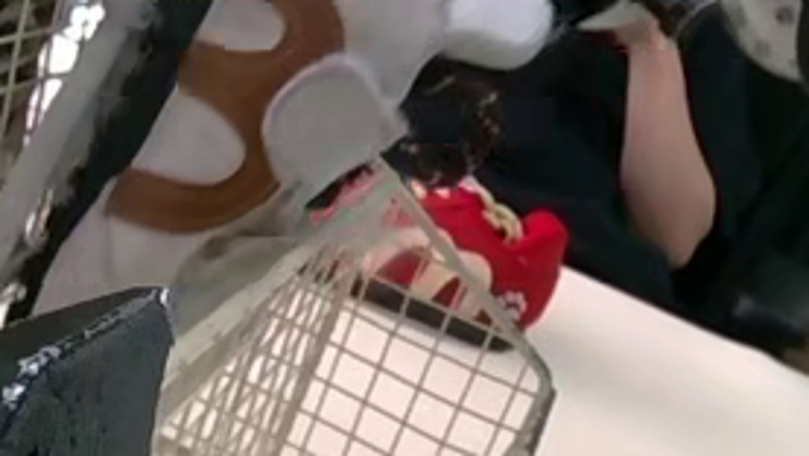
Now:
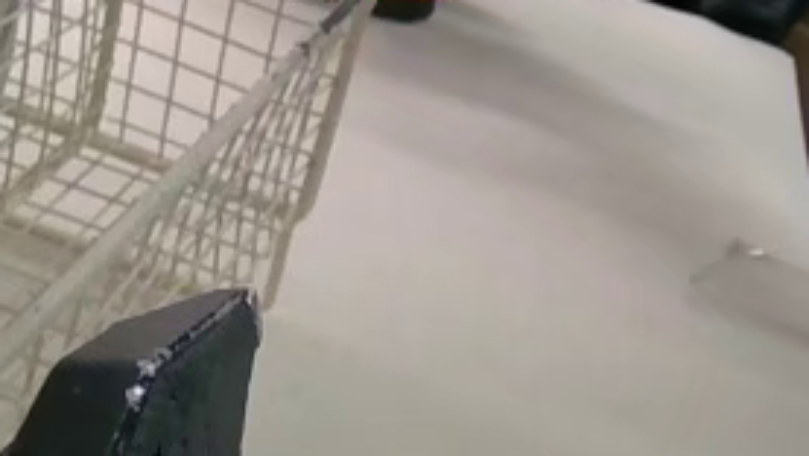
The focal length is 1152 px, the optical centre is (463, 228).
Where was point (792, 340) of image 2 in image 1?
out of view
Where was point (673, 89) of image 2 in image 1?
[740, 427]
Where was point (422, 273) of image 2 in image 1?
out of view
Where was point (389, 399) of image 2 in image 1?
out of view
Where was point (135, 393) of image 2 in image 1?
on the gripper
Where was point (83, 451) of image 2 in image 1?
on the gripper
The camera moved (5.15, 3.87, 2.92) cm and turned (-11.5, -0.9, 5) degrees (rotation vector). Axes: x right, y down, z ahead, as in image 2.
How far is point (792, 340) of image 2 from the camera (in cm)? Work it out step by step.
Match in image 1: out of view, so can't triangulate
Estimated depth ≈ 40.8 cm
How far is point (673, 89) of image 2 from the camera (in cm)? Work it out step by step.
Match in image 1: (740, 427)
Lens distortion: small
Corrected for the turn = (740, 427) rotated by (11.5, 0.9, -5) degrees = (762, 169)
Disparity in x = 762 - 673 = 89 px
Pixels from centre = 762 - 463 = 299 px
Depth = (focal length · move right - pixels from centre · move ahead) / disparity = (1152 · 5.15 - 299 · 2.92) / 89 = (5932.8 - 873.08) / 89 = 5059.72 / 89 = 56.9 cm
